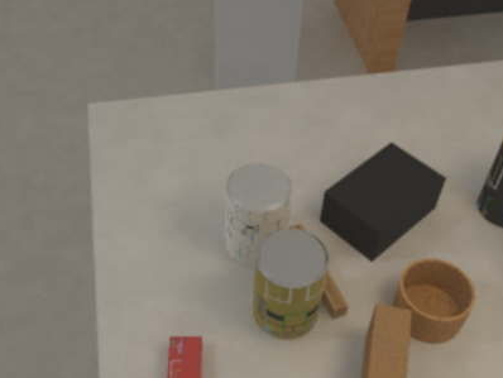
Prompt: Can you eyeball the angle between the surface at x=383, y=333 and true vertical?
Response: 90 deg

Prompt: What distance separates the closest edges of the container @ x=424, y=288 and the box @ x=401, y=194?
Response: 4.7 cm

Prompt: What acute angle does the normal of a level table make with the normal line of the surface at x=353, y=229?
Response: 90 deg

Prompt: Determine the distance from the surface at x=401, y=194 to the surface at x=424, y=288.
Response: 11.4 cm

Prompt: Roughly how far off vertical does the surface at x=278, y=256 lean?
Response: 90 deg

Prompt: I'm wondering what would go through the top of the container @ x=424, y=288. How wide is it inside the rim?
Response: 7.3 cm

